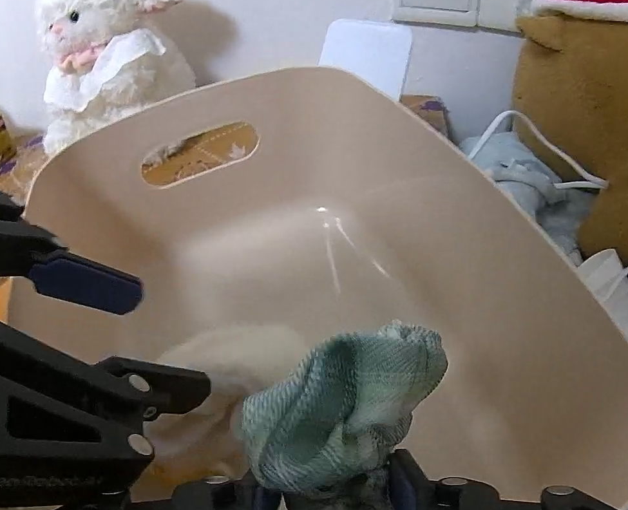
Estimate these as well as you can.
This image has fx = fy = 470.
What is the direct line distance between the surface at [120, 281] and the surface at [369, 317]?
A) 0.252 m
B) 0.150 m
B) 0.150 m
i need the depth for the surface at [540, 476]
A) 0.042 m
B) 0.089 m
C) 0.020 m
D) 0.188 m
D) 0.188 m
Who's closer to the camera, the surface at [133, 4] or the surface at [134, 289]?
A) the surface at [133, 4]
B) the surface at [134, 289]
B) the surface at [134, 289]
